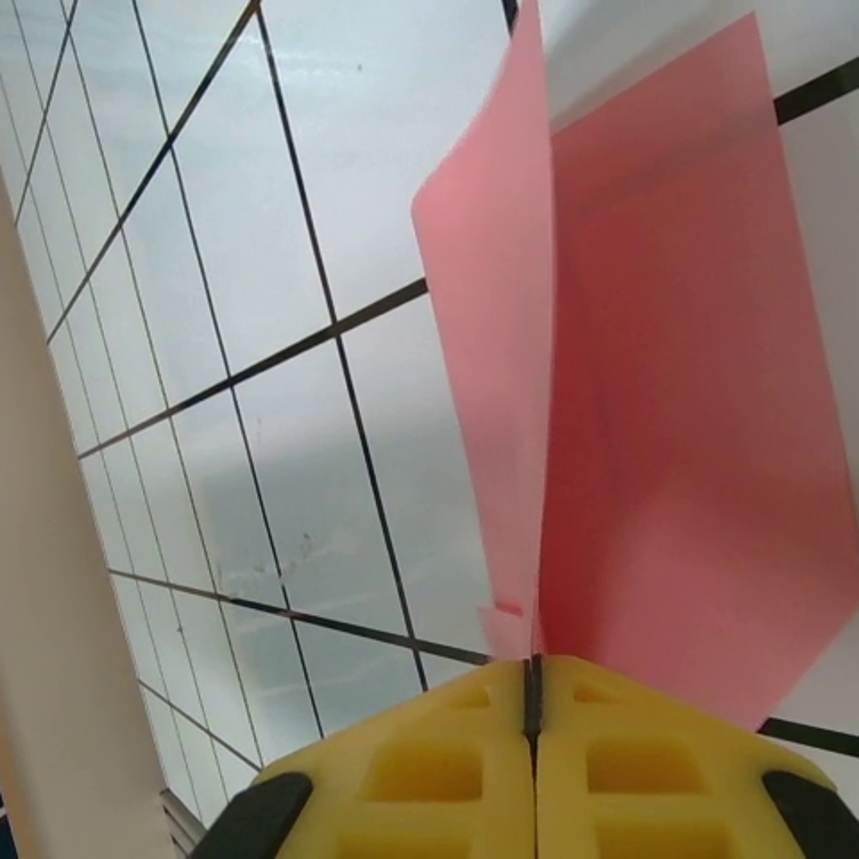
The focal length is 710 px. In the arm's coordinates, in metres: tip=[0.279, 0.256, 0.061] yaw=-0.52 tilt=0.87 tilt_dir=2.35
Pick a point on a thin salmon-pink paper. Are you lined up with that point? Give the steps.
Thin salmon-pink paper: at (695, 544)
Going straight down, the gripper lands at: (740, 583)
Offset right in the picture: about -0.010 m
Offset up in the picture: about 0.005 m
Picture right, in the arm's axes = (cos(yaw), sin(yaw)) = (cos(-0.52), sin(-0.52)) = (0.868, -0.497)
Picture up, in the arm's axes = (-sin(yaw), cos(yaw)) = (0.497, 0.868)
Move = offset right * picture right + offset up * picture up = -0.010 * (0.868, -0.497) + 0.005 * (0.497, 0.868) = (-0.006, 0.009) m
New position = tip + move = (0.279, 0.256) + (-0.006, 0.009) = (0.273, 0.265) m
Length of the move = sqrt((-0.006)^2 + 0.009^2) = 0.011 m
Lined up (within 0.02 m)? 0.011 < 0.02, so yes
